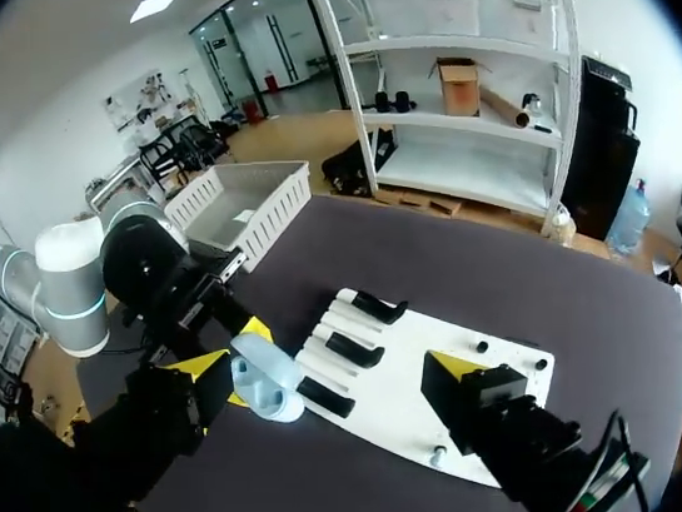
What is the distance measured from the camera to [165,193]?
2470mm

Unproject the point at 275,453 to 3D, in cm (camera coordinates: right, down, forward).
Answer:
(-7.2, 22.2, 22.9)

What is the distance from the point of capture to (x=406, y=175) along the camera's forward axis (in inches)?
61.49

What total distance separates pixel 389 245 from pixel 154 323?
329mm

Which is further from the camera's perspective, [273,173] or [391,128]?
[391,128]

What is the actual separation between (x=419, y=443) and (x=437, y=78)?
5.769 feet

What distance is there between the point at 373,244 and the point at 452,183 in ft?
4.089

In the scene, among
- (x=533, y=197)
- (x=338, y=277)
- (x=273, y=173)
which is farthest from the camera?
(x=533, y=197)

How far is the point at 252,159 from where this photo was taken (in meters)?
2.800

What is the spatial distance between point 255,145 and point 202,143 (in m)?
0.949

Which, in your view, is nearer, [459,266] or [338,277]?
[459,266]

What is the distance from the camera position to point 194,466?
8.62 inches

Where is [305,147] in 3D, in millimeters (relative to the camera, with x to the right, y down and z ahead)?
(-367, -1161, 2636)

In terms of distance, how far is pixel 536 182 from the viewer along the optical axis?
1.272 metres

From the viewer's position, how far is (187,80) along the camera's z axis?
3.141 metres

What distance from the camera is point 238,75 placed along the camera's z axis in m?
3.255

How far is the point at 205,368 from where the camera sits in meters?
0.080
